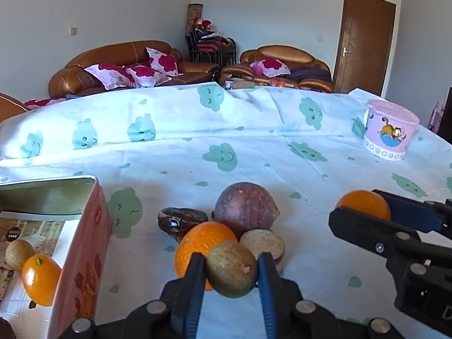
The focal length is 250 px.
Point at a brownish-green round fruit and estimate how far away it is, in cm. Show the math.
Position in the image: (230, 261)
Edge pixels: (231, 241), (231, 297)
Size in pixels = 297 − 241 = 56 px
Real size ≈ 2.6 cm
Distance = focal length × real size / size in pixels = 250 × 2.6 / 56 = 11.6 cm
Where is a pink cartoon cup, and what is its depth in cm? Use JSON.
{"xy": [391, 125], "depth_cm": 33.4}
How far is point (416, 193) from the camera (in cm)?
28.7
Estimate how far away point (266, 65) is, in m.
3.001
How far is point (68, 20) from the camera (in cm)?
163.0
